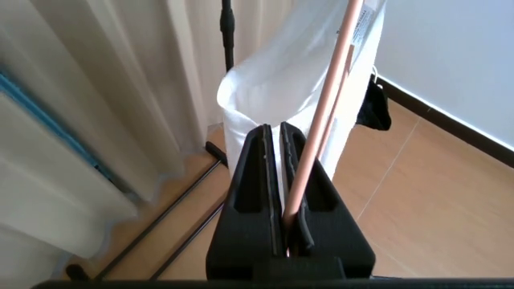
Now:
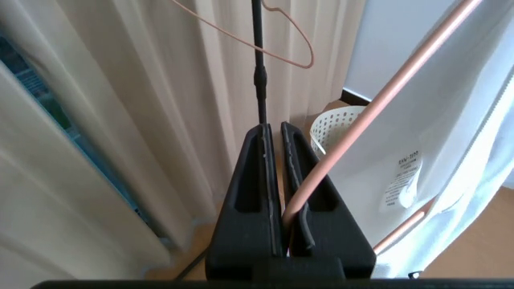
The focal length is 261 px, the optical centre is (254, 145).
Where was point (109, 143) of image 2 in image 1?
[55, 94]
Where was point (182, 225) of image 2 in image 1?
[148, 181]
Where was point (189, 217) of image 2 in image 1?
[156, 172]
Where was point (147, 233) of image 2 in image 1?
[110, 189]
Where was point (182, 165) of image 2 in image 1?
[144, 119]
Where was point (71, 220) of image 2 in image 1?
[20, 179]
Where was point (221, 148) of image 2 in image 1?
[186, 102]
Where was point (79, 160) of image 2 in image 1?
[19, 114]
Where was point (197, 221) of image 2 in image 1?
[164, 176]
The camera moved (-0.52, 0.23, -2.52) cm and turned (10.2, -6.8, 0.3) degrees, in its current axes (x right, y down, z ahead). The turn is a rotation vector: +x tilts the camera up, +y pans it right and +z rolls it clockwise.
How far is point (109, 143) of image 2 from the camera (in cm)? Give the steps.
In image 1: (55, 94)
Lens distortion: small
Corrected for the turn = (55, 94) rotated by (-10.2, 6.8, -0.3) degrees = (103, 144)
Parallax in x = 103 − 109 = -6 px, too small to triangulate
Depth by eye ≈ 71.8 cm
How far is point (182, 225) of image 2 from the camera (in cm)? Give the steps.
In image 1: (148, 181)
Lens distortion: small
Corrected for the turn = (148, 181) rotated by (-10.2, 6.8, -0.3) degrees = (179, 228)
Parallax in x = 179 − 182 = -3 px, too small to triangulate
Depth by eye ≈ 122.4 cm
